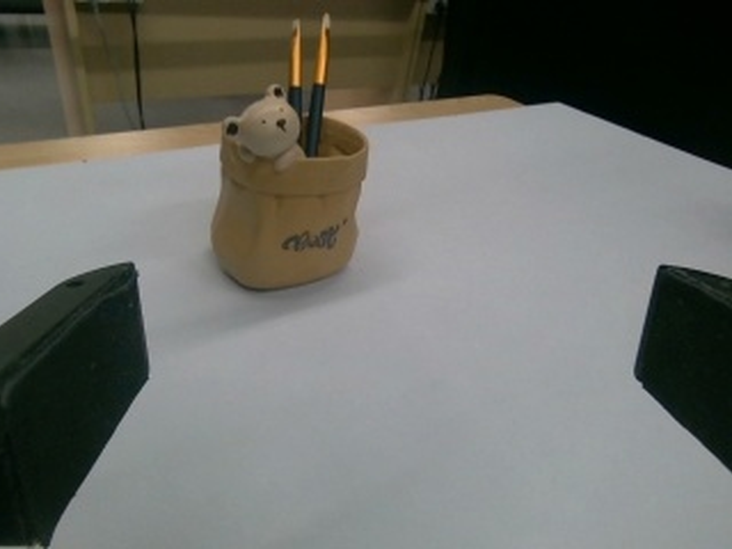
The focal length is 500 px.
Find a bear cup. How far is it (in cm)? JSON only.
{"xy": [282, 223], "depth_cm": 24.9}
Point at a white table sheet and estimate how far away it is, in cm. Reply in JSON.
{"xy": [401, 406], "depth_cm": 22.2}
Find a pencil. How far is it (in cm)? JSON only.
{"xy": [316, 108], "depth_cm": 28.2}
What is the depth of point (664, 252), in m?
0.36
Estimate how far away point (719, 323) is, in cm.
7.8
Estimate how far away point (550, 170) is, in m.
0.47
